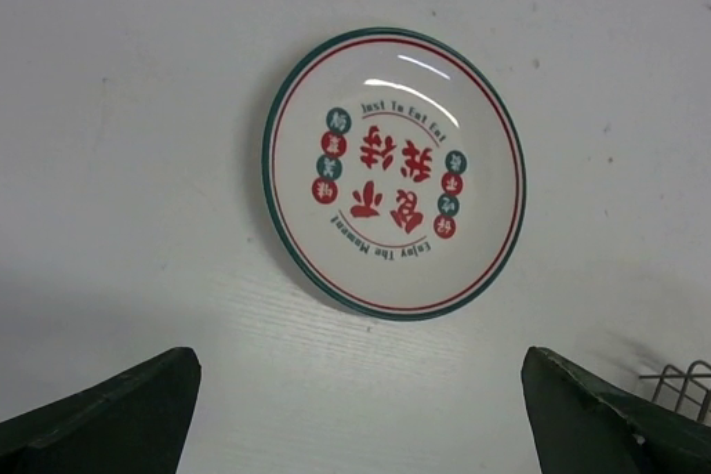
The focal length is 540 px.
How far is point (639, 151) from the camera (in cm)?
47.4
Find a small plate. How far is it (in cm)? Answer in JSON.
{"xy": [394, 165], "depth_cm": 37.2}
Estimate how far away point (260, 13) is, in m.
0.342
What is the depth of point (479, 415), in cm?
40.5
